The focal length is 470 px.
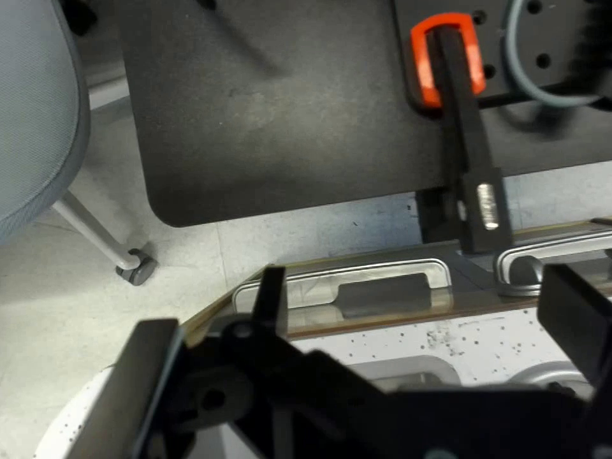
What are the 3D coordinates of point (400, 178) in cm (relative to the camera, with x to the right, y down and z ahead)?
(4.5, -2.4, 22.2)

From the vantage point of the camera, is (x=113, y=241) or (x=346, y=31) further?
(x=113, y=241)

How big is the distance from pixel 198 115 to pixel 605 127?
0.196 m

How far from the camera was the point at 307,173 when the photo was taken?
0.755 ft

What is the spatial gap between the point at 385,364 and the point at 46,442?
30.5 centimetres

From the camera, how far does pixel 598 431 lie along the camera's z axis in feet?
0.236

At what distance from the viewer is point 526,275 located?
1.522 ft

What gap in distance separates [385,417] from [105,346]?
1025 millimetres

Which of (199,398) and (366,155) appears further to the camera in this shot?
(366,155)

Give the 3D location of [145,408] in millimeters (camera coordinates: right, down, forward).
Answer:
(-30, 33, 88)

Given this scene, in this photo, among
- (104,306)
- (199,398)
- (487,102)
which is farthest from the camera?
(104,306)

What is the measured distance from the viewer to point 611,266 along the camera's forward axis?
1.515ft

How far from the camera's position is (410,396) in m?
0.087

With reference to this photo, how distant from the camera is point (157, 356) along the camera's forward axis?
10.3cm

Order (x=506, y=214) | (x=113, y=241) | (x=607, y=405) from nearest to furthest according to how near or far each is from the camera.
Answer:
(x=607, y=405)
(x=506, y=214)
(x=113, y=241)

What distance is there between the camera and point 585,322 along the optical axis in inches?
5.06

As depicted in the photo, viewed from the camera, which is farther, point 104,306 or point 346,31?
point 104,306

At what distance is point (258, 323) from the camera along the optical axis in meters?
0.117

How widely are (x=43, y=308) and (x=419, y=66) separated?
1021 millimetres

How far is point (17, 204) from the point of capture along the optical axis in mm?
531

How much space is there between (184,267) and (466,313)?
2.291ft

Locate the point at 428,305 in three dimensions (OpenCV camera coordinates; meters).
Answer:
(0.115, 0.071, 0.429)

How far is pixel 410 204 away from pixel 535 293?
51.6cm
